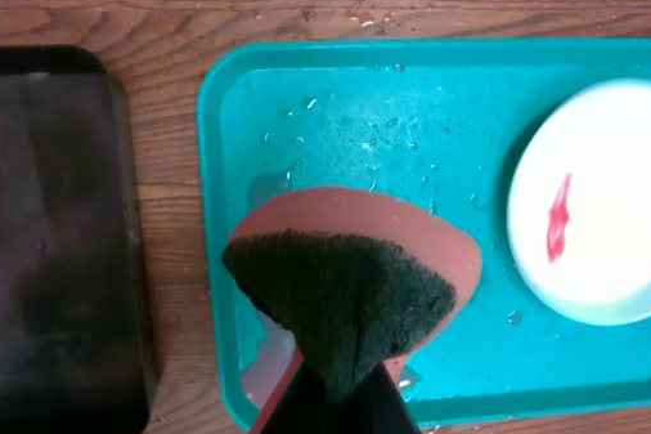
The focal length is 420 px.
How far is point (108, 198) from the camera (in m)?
0.306
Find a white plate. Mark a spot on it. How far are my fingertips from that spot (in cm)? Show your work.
Where the fingertips would meet: at (335, 371), depth ≈ 9.5 cm
White plate: at (616, 202), depth ≈ 34.1 cm
Forward = object depth − fingertip depth = 34.1 − 9.5 = 24.6 cm
Right of the fingertips ≈ 22.9 cm
Down from the fingertips ≈ -5.1 cm
Total distance = √(forward² + right² + down²) = √(24.6² + 22.9² + (-5.1)²) = 34.0 cm
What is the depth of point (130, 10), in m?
0.294
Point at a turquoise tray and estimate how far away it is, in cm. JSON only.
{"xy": [376, 107], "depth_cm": 31.7}
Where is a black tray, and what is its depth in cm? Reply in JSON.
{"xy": [16, 236], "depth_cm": 30.3}
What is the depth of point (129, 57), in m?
0.298
